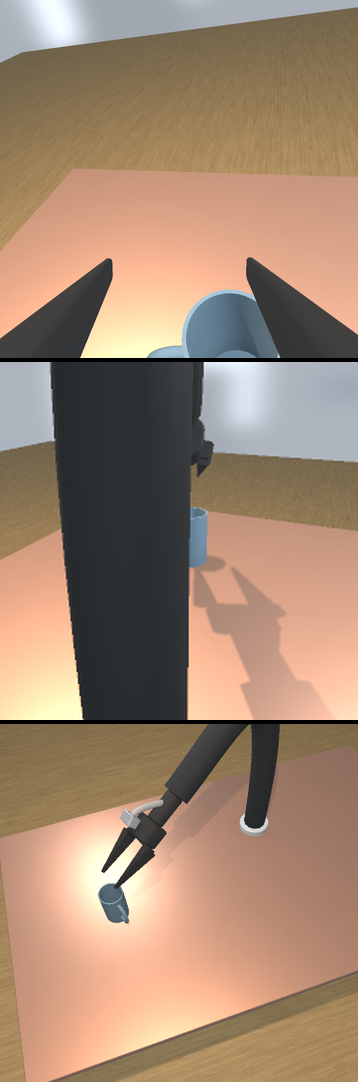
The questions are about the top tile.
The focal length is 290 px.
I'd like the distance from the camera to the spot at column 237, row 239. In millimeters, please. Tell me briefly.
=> The depth is 377 mm.
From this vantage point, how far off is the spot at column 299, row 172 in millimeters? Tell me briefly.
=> Roughly 1415 mm.
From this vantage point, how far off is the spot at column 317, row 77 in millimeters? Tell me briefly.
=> The depth is 2228 mm.
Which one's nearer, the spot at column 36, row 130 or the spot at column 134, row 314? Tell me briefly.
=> The spot at column 134, row 314 is nearer the lens.
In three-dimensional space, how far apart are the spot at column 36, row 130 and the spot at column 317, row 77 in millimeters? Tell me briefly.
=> 2284 mm or so.
